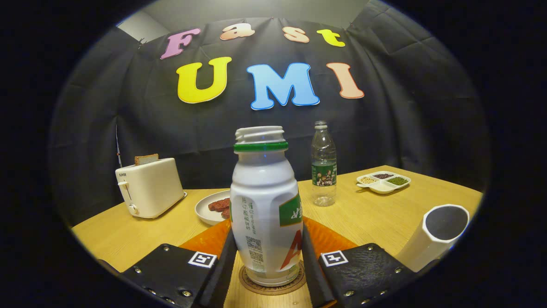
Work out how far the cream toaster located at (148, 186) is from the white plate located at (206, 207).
15.9 cm
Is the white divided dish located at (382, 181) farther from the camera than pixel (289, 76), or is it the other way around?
Pixel (289, 76)
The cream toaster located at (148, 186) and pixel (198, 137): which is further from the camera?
Pixel (198, 137)
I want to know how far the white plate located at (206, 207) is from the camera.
30.4 cm
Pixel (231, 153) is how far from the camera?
64.2 cm
